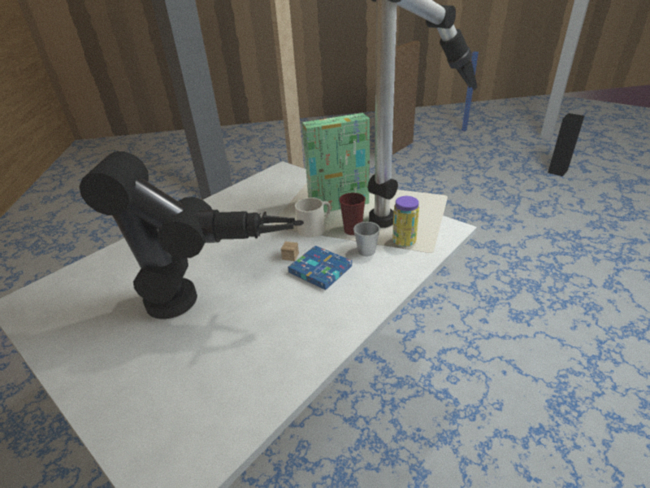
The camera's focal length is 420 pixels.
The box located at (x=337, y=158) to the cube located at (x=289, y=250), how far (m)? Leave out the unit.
0.35
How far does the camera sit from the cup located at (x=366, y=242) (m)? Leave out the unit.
1.18
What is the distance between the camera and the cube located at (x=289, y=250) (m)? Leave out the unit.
1.20
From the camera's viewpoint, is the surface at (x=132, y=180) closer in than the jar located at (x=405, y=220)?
Yep.
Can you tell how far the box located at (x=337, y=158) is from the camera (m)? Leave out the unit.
1.33
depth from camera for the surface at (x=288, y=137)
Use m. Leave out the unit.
2.74
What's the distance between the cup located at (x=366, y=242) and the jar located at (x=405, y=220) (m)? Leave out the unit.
0.13
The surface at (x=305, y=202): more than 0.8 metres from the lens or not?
Yep.
